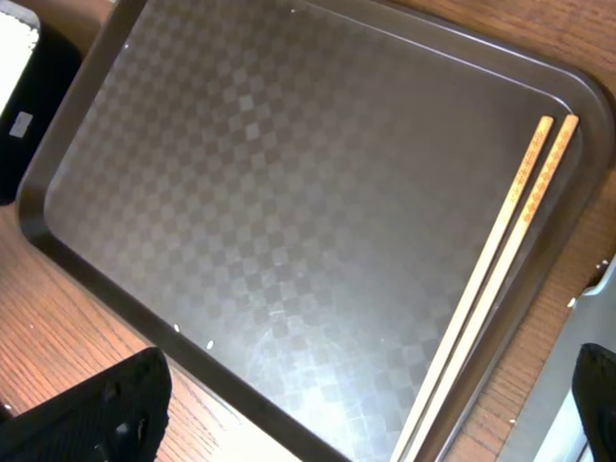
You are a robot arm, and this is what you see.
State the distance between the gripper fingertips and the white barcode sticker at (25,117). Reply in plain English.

The white barcode sticker at (25,117) lies roughly 0.417 m from the fingertips.

